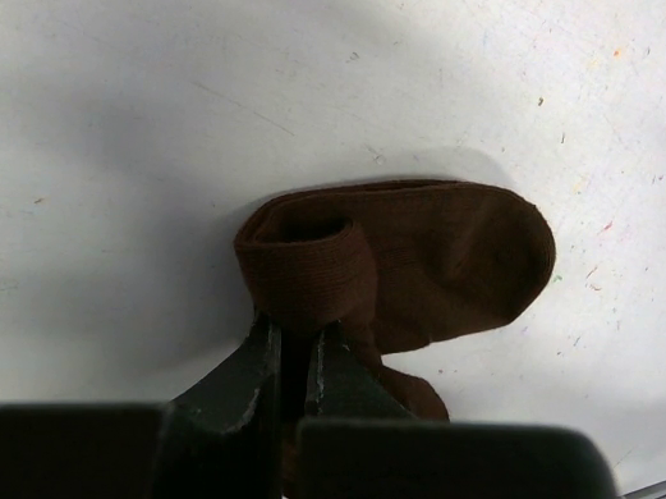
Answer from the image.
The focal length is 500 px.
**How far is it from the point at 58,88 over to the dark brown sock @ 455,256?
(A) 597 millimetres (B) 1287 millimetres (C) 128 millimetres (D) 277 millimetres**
(C)

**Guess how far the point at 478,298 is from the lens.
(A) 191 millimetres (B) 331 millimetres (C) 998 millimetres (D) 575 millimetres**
(A)

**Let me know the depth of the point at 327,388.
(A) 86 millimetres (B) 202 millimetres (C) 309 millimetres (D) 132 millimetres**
(A)

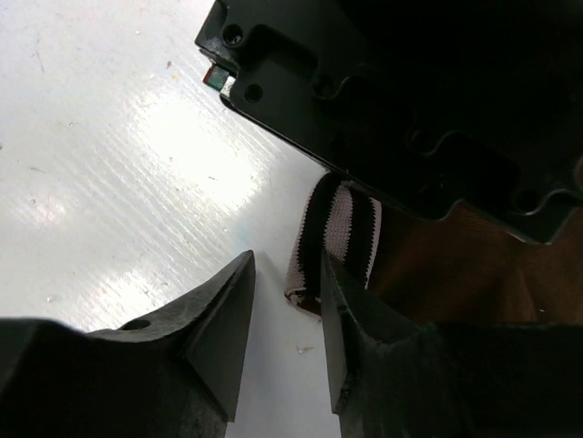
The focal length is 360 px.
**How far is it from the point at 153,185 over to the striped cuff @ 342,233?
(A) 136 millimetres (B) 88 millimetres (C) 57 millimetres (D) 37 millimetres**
(B)

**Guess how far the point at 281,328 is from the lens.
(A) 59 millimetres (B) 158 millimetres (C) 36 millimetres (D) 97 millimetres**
(B)

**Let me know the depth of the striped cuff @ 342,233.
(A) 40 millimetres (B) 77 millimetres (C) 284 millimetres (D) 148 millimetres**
(D)

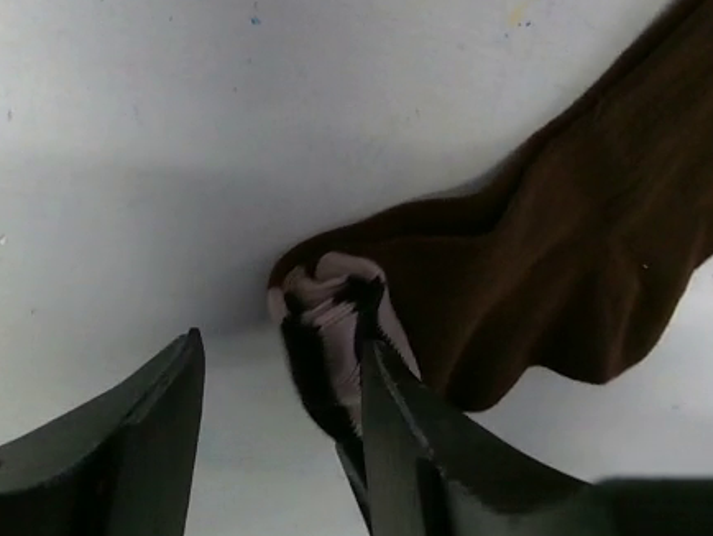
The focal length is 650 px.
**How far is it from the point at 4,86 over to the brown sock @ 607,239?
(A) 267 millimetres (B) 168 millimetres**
(B)

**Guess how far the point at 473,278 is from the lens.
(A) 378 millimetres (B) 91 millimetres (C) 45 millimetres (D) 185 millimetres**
(D)

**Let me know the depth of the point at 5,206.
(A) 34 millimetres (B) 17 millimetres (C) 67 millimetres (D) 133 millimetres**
(D)

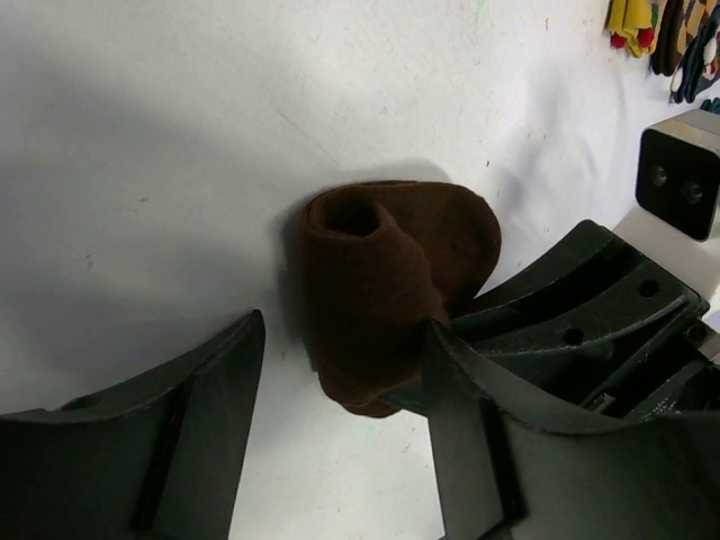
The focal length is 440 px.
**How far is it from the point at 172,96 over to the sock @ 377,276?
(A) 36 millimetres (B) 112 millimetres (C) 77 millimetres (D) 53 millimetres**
(C)

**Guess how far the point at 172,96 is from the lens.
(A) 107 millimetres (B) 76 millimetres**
(A)

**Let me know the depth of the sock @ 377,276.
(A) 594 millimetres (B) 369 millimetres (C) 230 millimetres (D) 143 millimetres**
(D)

